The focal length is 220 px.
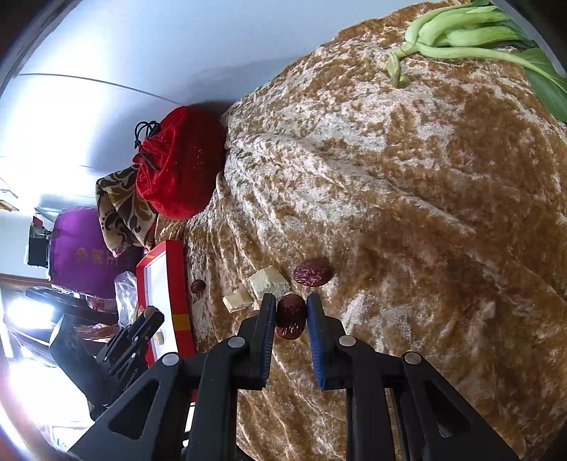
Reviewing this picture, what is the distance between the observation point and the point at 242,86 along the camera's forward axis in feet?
0.774

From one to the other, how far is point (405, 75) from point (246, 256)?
0.218m

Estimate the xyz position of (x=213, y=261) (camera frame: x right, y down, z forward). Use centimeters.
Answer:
(-9.1, 2.3, 25.5)

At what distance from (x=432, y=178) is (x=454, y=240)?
0.040 metres

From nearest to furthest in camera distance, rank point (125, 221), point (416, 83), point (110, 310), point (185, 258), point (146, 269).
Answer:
1. point (416, 83)
2. point (185, 258)
3. point (125, 221)
4. point (146, 269)
5. point (110, 310)

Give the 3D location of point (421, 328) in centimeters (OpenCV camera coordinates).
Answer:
(8.0, 5.1, 10.6)

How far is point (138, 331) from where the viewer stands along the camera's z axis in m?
0.215

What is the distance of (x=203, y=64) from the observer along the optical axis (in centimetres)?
18.7

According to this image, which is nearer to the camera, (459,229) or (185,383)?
(185,383)

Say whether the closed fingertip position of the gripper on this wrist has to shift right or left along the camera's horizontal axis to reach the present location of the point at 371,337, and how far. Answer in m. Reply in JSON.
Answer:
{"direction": "right", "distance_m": 0.055}

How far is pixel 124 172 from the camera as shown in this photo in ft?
1.182

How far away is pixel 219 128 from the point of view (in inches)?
10.28

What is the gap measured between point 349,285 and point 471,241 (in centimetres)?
8.8

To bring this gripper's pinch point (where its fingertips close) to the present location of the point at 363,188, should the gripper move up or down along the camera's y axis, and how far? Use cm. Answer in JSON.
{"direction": "up", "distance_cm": 6.9}

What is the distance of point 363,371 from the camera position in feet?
0.200

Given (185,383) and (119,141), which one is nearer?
(185,383)

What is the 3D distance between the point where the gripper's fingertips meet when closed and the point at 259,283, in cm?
5.5

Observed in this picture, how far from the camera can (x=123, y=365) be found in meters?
0.176

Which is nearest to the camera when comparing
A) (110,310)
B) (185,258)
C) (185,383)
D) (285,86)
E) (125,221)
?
(185,383)

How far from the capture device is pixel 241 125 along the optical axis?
23.3cm

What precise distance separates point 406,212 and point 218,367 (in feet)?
0.377

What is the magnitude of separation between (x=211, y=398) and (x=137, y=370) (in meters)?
0.216

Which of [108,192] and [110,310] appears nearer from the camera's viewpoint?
[108,192]

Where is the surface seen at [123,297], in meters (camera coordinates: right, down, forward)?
(-0.454, 0.150, 0.464)

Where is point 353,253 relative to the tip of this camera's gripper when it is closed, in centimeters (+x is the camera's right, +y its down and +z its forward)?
(4.4, -3.0, 1.6)

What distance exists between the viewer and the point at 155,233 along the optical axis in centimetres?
38.4
